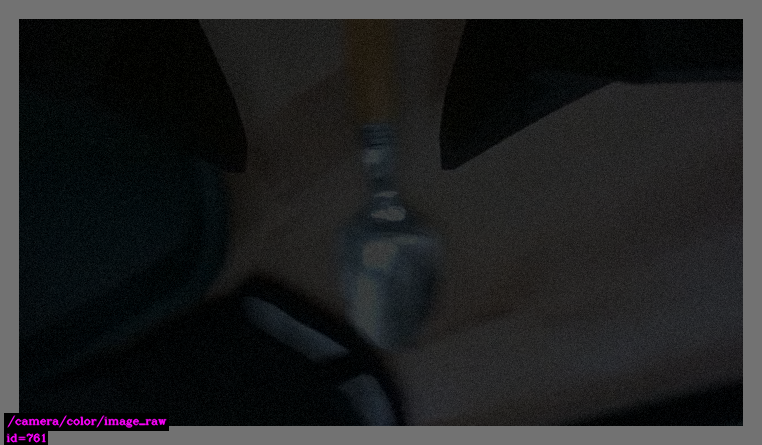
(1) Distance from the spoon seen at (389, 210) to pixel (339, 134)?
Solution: approximately 1.3 inches
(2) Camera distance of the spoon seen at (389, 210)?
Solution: approximately 5.5 inches
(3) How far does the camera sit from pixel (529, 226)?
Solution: approximately 5.7 inches
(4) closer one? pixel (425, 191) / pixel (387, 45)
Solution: pixel (387, 45)
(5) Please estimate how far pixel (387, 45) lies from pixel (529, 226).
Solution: approximately 3.4 inches
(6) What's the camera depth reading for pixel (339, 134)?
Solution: approximately 5.1 inches
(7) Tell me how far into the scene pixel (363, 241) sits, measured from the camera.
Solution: approximately 5.6 inches
